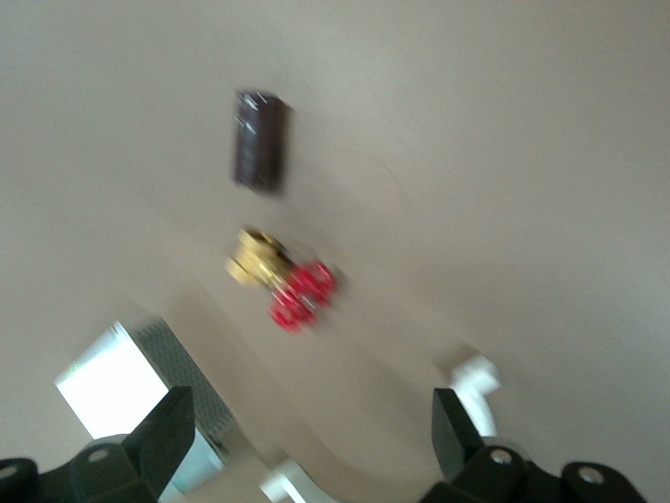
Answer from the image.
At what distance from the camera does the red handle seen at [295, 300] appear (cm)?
26.0 centimetres.

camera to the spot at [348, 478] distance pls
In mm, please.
317 millimetres.

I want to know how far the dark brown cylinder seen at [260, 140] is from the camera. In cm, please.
27.2 centimetres.

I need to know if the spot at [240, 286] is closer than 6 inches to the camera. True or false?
False.

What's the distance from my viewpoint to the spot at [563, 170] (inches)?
9.6 inches.

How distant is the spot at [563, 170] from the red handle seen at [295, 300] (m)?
0.183 metres.

